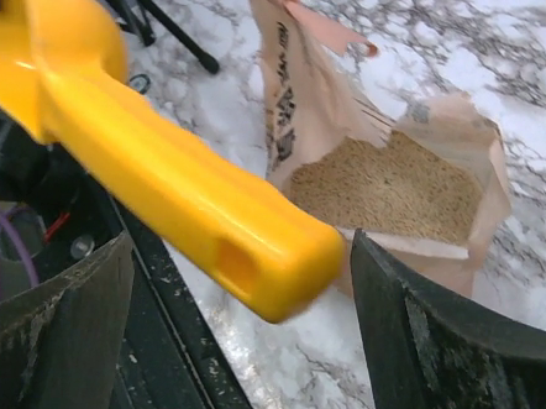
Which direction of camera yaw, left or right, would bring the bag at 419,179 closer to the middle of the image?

Right

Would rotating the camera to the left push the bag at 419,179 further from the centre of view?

Yes

